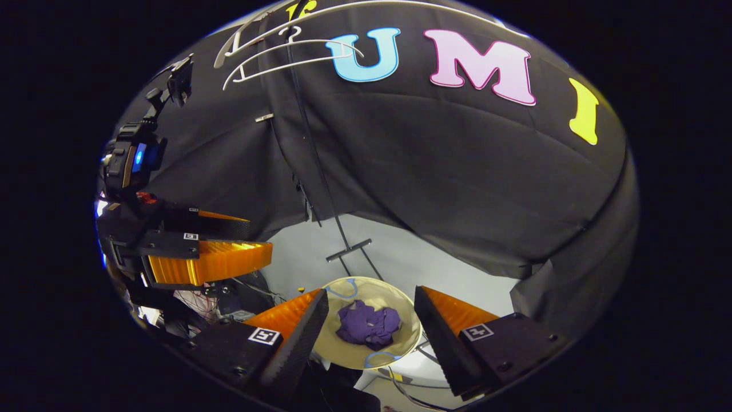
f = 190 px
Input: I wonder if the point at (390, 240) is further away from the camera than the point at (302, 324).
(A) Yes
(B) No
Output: (A)
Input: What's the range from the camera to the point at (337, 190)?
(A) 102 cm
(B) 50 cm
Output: (A)
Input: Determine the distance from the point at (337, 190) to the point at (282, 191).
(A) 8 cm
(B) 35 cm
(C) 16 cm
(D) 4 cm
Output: (B)
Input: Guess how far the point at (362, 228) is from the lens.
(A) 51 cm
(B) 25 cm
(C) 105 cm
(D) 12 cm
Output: (C)
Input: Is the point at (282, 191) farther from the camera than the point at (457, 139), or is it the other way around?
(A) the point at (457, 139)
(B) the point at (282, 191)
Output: (B)
